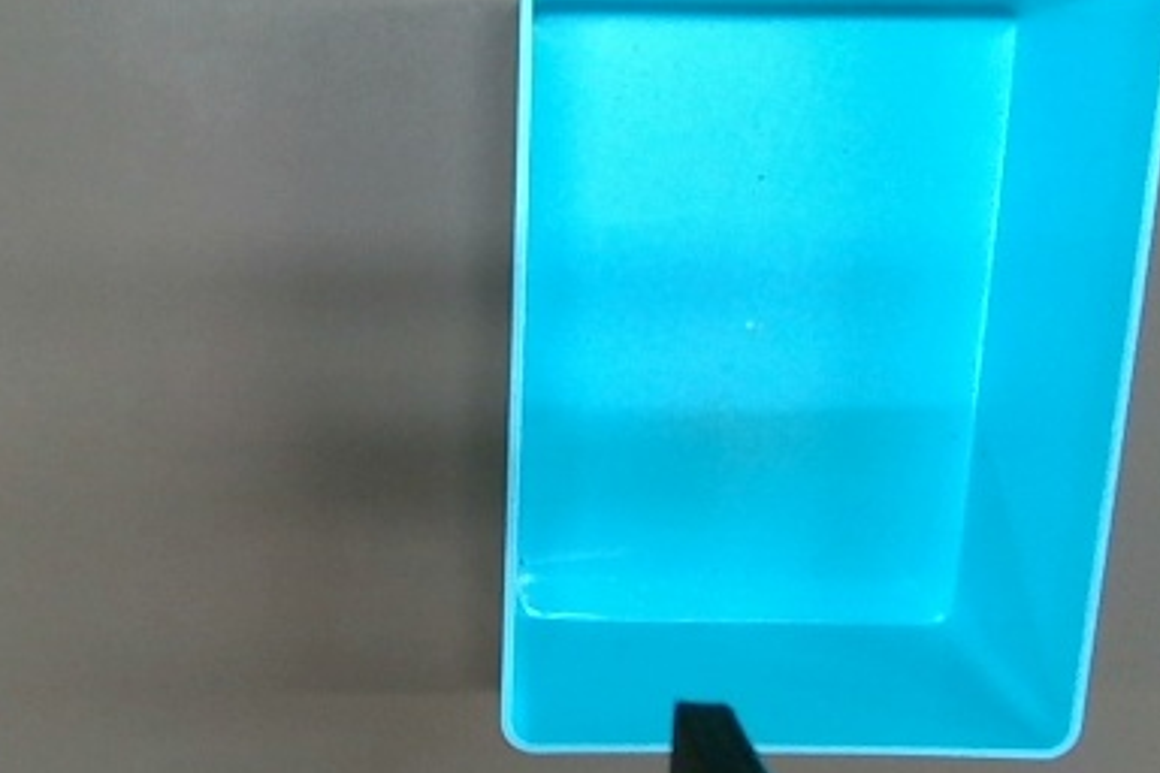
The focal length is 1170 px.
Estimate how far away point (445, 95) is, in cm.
52.8
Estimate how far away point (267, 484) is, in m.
0.567
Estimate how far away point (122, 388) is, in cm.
55.9
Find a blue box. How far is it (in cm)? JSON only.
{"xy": [835, 197], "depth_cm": 53.4}
